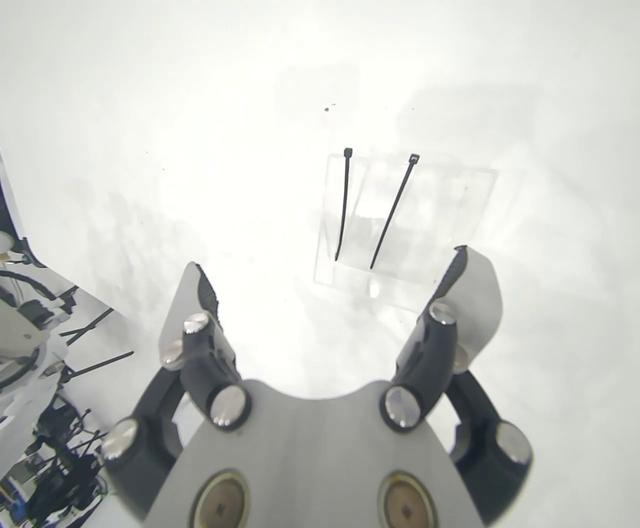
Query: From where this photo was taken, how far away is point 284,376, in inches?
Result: About 10.6 inches
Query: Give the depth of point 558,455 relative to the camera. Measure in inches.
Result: About 7.2 inches
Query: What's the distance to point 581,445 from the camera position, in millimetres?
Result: About 173 millimetres
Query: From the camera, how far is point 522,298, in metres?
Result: About 0.160 metres
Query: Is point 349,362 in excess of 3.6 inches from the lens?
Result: Yes
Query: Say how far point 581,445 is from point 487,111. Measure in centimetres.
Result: About 25.9 centimetres
